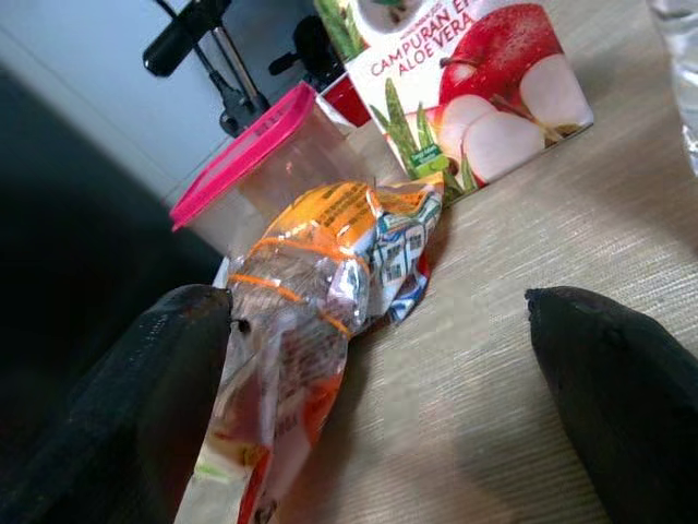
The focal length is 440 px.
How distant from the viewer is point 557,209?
14.1 centimetres

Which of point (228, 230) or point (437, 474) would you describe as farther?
point (228, 230)

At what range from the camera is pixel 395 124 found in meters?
0.18

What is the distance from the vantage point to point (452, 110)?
167 millimetres

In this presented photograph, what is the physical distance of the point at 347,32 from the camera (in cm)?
16.5

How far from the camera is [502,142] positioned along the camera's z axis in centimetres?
16.9

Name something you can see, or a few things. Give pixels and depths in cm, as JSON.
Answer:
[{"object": "snack bag", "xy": [315, 285], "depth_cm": 13.7}]

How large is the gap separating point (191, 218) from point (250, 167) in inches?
2.00

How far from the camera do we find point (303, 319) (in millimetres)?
127

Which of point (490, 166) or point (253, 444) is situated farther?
point (490, 166)

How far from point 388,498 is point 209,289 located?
0.06 m

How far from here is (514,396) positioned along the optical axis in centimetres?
10.4

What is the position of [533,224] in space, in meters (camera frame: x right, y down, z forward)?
(0.060, -0.011, 0.142)

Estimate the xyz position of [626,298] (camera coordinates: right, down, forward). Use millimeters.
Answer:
(66, 10, 103)

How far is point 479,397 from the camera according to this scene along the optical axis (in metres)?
0.11

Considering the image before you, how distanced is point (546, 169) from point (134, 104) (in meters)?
0.54

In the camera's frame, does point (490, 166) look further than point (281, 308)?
Yes

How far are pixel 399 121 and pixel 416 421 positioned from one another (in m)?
0.11
